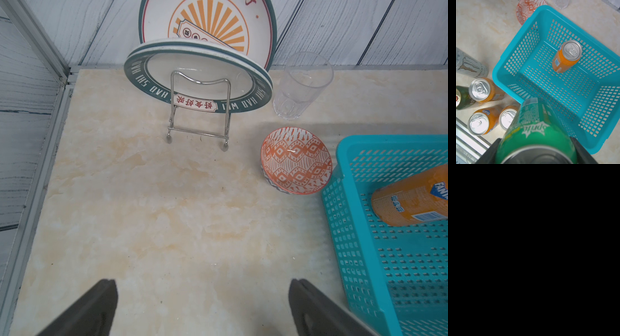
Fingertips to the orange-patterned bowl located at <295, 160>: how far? Approximately 12.7 inches.
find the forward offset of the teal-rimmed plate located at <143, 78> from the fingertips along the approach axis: Approximately 9.6 inches.
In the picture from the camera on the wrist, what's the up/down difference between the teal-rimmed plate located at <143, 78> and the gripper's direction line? Up: 3.3 inches.
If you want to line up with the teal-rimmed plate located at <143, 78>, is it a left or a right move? Left.
